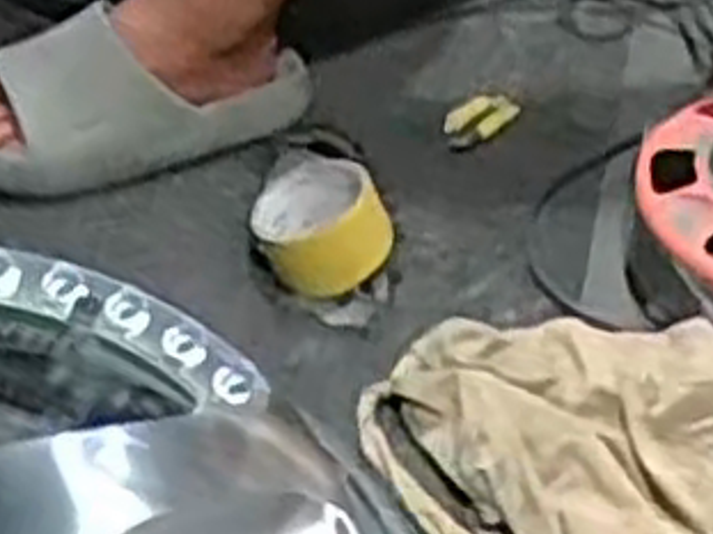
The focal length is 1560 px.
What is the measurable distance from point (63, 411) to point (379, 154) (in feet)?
1.340

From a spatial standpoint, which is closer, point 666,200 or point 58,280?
point 58,280

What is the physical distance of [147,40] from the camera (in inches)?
43.40

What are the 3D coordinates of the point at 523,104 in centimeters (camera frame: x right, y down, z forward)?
(12.9, -12.6, 119.9)

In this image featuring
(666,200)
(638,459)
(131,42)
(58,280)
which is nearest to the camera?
(58,280)

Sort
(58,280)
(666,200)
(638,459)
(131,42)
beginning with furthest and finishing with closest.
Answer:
(131,42)
(666,200)
(638,459)
(58,280)

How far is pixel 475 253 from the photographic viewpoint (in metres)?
1.070

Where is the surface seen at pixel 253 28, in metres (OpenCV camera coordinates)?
(-0.073, -0.170, 1.124)

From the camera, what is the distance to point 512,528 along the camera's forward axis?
88.9cm

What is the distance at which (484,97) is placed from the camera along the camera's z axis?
1.186 metres

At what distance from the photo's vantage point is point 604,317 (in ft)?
3.377

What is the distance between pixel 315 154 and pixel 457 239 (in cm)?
13.5

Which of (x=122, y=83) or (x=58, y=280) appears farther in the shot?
(x=122, y=83)

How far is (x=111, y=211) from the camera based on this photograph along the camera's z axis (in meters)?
1.075

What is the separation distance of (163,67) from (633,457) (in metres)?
0.445

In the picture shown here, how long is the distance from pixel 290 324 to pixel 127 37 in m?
0.237

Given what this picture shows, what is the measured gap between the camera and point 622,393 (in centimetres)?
91.1

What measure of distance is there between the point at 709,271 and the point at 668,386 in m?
0.087

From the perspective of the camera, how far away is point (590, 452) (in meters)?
0.891

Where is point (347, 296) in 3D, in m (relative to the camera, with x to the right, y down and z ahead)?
(-0.006, 0.020, 1.041)

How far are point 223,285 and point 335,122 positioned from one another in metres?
0.165

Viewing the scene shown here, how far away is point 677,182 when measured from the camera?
3.358ft

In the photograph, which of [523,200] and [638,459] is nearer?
[638,459]
